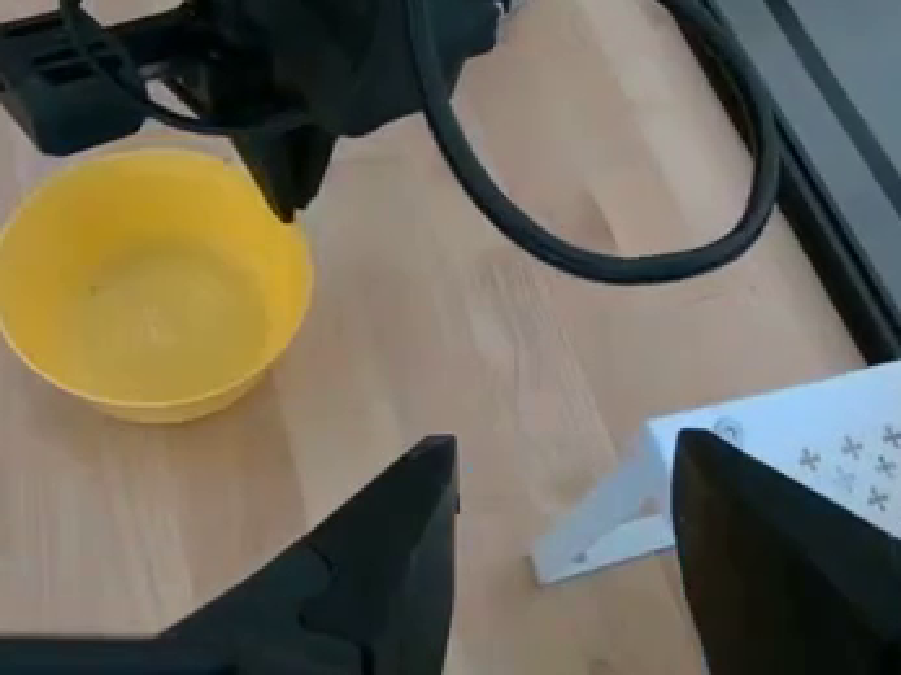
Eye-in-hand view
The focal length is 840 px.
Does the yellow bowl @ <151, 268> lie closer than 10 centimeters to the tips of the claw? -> No
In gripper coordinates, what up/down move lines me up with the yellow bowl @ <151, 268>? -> 5.3 centimeters down
